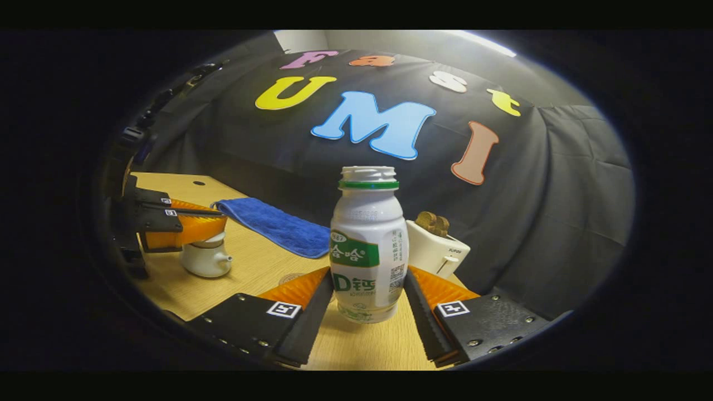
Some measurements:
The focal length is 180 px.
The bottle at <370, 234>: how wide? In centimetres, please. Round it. 5
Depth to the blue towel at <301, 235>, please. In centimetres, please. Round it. 42
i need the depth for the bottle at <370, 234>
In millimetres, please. 105
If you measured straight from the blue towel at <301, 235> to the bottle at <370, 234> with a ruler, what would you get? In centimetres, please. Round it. 34
